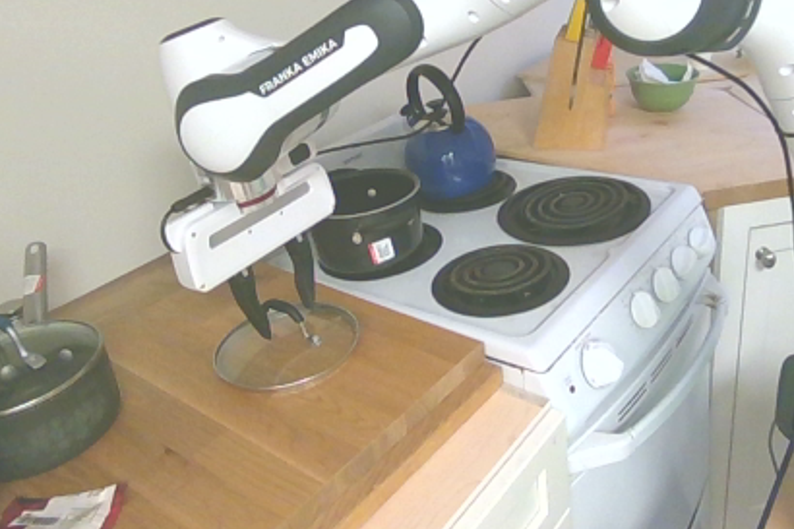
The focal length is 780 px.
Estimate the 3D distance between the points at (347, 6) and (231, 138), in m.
0.15
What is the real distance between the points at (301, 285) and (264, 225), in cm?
10.6
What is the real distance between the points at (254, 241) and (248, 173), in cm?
17.6
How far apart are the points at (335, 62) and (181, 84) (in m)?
0.22
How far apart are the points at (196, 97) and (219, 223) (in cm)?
18.5
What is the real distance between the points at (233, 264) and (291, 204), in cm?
9.5
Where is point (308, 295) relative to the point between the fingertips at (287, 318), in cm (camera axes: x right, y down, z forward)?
2.3, -2.6, 0.9
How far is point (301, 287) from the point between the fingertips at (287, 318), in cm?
3.9
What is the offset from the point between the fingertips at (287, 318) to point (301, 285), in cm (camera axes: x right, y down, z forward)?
1.3, -3.7, 1.0
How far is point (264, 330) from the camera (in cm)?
87.2
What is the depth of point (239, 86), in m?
0.65
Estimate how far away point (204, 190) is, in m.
0.81
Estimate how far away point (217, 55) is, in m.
0.76
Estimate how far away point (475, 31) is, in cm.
65.1
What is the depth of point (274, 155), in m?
0.68
